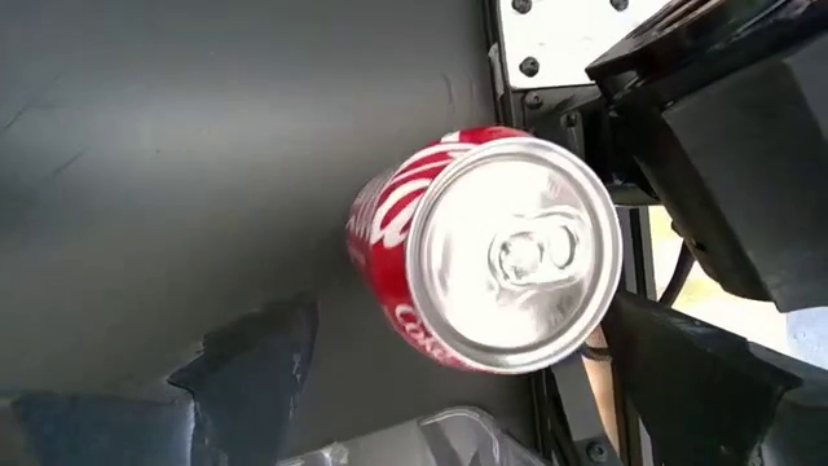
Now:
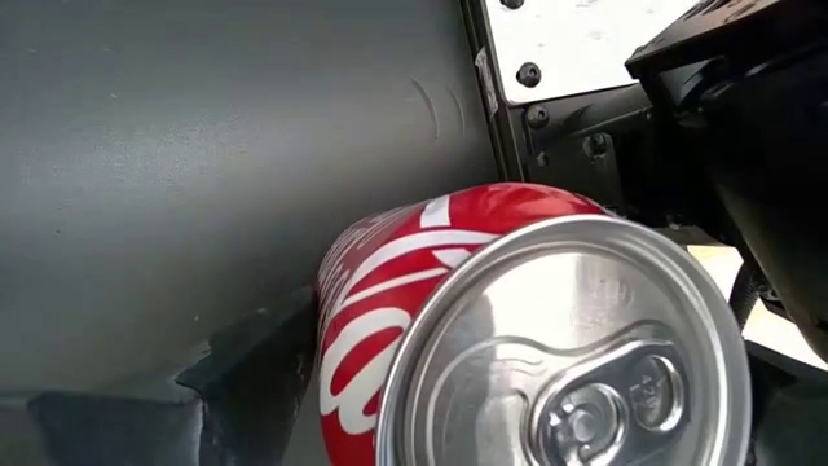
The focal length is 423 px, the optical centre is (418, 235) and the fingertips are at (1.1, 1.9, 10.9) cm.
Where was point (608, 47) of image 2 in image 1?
[593, 49]
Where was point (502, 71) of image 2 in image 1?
[508, 62]
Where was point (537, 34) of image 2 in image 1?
[540, 34]
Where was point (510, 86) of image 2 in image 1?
[514, 74]
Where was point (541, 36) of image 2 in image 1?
[543, 37]
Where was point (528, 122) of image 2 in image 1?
[526, 104]
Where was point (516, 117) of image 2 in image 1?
[517, 99]
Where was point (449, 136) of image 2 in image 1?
[463, 113]
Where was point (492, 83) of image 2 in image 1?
[500, 71]
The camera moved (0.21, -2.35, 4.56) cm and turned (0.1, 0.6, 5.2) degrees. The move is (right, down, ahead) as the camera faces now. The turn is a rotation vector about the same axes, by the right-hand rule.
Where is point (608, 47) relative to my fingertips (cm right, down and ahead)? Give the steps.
In image 1: (593, 49)
Lens distortion: small
Without the rotation = (593, 49) rotated by (-0.1, -0.6, -5.2) degrees = (570, 36)
Shift in x = 570 - 608 = -38 px
Pixels from centre = 570 - 418 = 152 px
Depth = (focal length * move right - pixels from centre * move ahead) / shift = (423 * 0.21 - 152 * 4.56) / (-38) = (88.83 - 693.12) / (-38) = -604.29 / (-38) = 15.9 cm
Right of the camera = (x - centre x) * depth / focal length = (608 - 418) * 15.9 / 423 = 7.1 cm
Down from the camera = (y - centre y) * depth / focal length = (47 - 235) * 15.9 / 423 = -7.1 cm
From the fingertips = (right, down, depth) - fingertips = (7.1, -7.1, 15.9) - (1.1, 1.9, 10.9) = (6.0, -9.0, 5.0) cm
Between the fingers? no
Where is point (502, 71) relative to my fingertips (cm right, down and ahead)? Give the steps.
In image 1: (508, 62)
Lens distortion: small
Without the rotation = (508, 62) rotated by (-0.1, -0.6, -5.2) degrees = (487, 56)
Shift in x = 487 - 502 = -15 px
Pixels from centre = 487 - 418 = 69 px
Depth = (focal length * move right - pixels from centre * move ahead) / shift = (423 * 0.21 - 69 * 4.56) / (-15) = (88.83 - 314.64) / (-15) = -225.81 / (-15) = 15.1 cm
Right of the camera = (x - centre x) * depth / focal length = (502 - 418) * 15.1 / 423 = 3.0 cm
Down from the camera = (y - centre y) * depth / focal length = (71 - 235) * 15.1 / 423 = -5.9 cm
From the fingertips = (right, down, depth) - fingertips = (3.0, -5.9, 15.1) - (1.1, 1.9, 10.9) = (1.9, -7.8, 4.2) cm
Between the fingers? no
